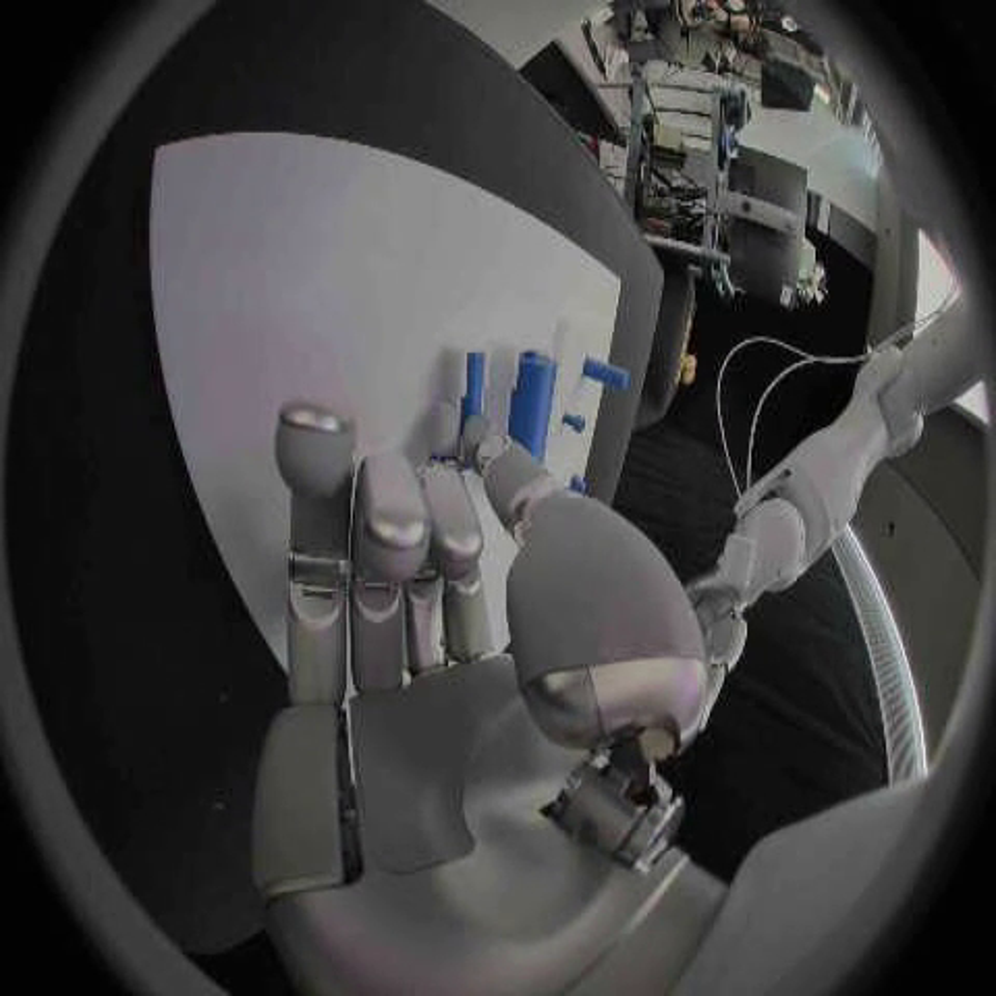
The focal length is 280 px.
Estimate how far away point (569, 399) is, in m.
0.251
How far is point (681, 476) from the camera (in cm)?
206.5
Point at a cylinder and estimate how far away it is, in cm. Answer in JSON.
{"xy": [532, 397], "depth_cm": 15.4}
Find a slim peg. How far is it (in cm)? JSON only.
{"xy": [474, 378], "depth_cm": 12.7}
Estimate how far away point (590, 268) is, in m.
0.214
